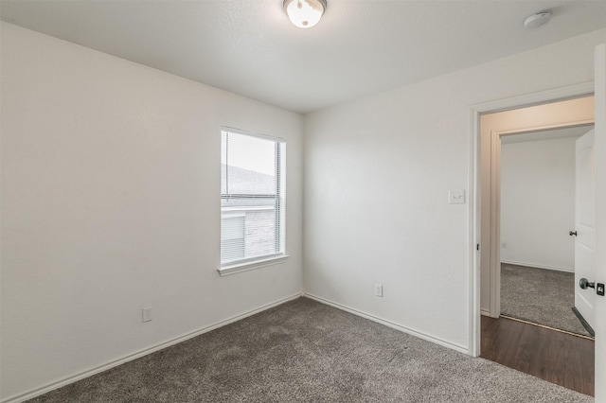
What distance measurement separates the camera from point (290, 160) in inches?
143

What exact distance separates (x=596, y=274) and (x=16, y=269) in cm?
343

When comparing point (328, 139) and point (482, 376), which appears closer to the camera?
point (482, 376)

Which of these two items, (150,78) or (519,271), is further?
(519,271)

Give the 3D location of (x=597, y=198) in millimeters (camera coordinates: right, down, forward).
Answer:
(1481, -17, 1389)

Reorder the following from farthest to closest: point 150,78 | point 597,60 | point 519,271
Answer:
point 519,271, point 150,78, point 597,60

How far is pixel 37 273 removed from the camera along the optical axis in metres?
1.91

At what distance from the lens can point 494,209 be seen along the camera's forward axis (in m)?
3.17

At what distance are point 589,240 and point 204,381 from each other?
377 cm

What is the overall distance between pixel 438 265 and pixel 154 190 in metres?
2.68

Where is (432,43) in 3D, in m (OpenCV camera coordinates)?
(0.94, -1.15, 2.02)

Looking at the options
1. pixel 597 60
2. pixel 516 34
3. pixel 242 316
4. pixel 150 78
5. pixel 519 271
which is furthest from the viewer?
pixel 519 271

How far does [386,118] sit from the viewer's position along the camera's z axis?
2945mm

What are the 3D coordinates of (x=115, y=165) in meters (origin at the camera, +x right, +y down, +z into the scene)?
(-1.51, -0.29, 2.23)

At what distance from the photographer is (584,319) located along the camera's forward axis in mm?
2936

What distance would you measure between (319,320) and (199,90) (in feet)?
8.91

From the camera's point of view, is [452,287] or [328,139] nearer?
[452,287]

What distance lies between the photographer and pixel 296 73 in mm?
2506

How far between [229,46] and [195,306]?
235cm

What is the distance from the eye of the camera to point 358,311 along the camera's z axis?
10.5ft

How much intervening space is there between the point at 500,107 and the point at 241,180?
254 cm

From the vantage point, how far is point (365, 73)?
98.7 inches

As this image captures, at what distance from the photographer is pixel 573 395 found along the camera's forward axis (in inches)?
73.9
